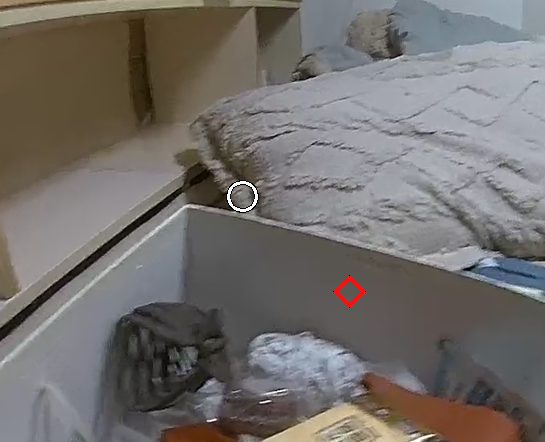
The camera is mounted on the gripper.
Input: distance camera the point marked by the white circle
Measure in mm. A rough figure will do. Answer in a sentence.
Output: From the look of it, the point marked by the white circle is 562 mm from the camera.
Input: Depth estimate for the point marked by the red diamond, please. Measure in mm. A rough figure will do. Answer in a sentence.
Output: The depth of the point marked by the red diamond is 318 mm.
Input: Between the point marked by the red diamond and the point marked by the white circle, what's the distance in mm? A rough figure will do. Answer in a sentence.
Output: The distance of the point marked by the red diamond from the point marked by the white circle is about 268 mm.
